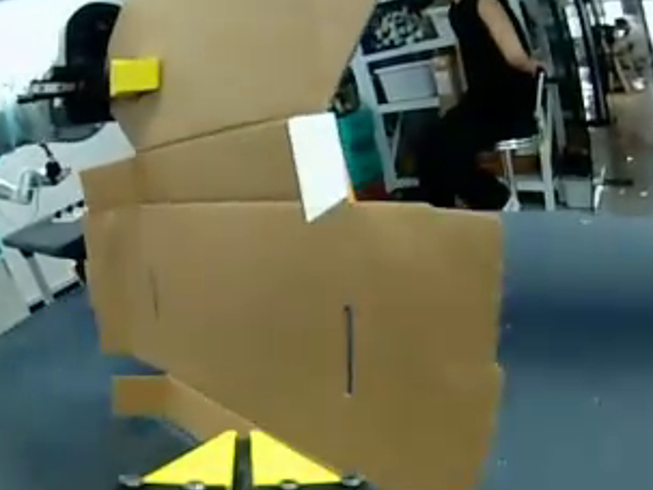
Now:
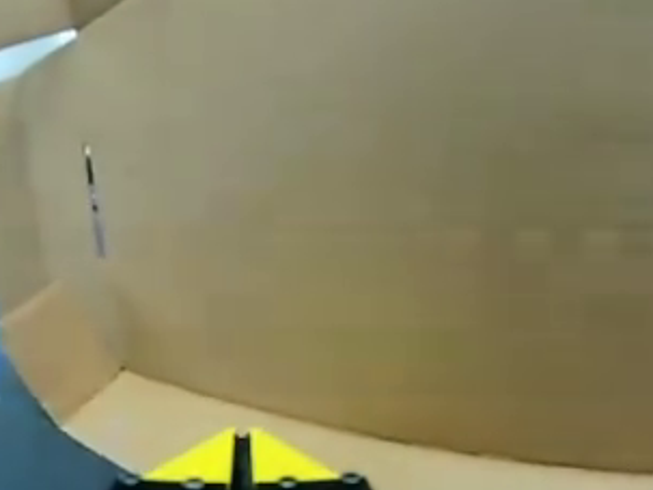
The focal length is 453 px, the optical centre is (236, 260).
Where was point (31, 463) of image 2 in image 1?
[159, 430]
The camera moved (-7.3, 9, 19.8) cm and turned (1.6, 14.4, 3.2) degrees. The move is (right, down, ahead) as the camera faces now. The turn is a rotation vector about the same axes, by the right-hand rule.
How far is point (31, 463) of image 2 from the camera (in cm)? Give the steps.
Same point in image 1: (159, 430)
Lens distortion: too large to triangulate
Depth by eye ≈ 14.0 cm
